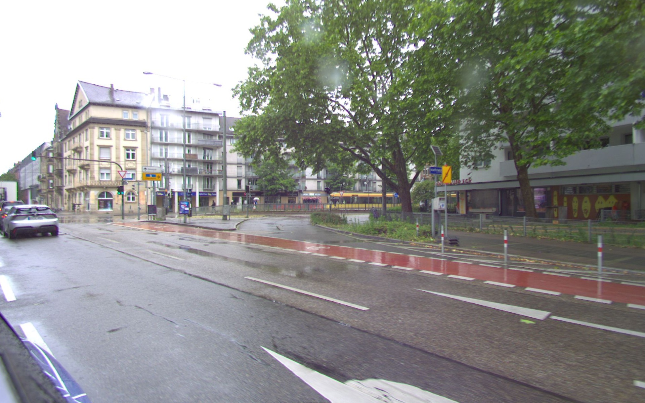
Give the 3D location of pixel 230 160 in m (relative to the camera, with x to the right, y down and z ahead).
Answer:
(-18.17, -8.10, 70.45)

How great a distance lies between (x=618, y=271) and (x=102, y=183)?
66.7 m

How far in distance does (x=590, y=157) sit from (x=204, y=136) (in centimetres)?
5981

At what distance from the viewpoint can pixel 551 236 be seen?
14.2 m

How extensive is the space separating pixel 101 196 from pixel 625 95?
78.3m

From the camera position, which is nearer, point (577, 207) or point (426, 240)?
point (426, 240)

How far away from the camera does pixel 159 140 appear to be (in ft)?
203

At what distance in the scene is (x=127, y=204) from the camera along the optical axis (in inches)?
2337

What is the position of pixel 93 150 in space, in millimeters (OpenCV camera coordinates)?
(-38538, -8356, 57643)

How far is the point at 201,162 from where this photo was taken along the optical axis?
210 ft

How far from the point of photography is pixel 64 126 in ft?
256

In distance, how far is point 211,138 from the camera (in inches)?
2651

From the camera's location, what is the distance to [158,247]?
12.1 meters

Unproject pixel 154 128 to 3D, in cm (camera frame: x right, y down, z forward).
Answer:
(-2984, -1272, 6127)

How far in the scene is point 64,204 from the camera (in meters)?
72.6

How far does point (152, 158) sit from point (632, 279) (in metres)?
66.1

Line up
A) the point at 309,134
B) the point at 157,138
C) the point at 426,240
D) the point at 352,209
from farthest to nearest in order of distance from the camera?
the point at 157,138
the point at 352,209
the point at 309,134
the point at 426,240

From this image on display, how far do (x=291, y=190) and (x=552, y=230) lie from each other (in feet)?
182

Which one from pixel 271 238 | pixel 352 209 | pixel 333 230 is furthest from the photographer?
pixel 352 209

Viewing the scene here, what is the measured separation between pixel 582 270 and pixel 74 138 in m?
80.6

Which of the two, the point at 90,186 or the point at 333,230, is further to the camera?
the point at 90,186

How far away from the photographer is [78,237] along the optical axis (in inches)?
626

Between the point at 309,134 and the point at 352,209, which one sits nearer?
the point at 309,134
